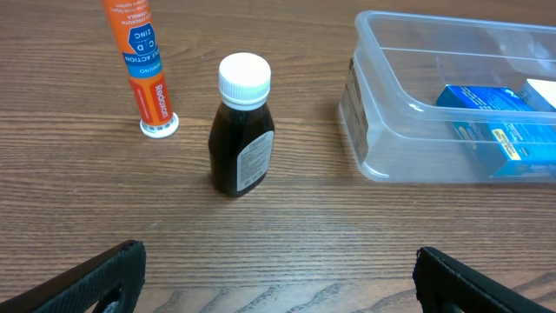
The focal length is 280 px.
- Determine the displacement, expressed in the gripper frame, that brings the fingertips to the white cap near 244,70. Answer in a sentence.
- For the tool tip to get to the white cap near 244,70, move it 1.9 cm to the left, 4.6 cm up and 9.1 cm forward.
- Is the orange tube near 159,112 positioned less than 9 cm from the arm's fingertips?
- no
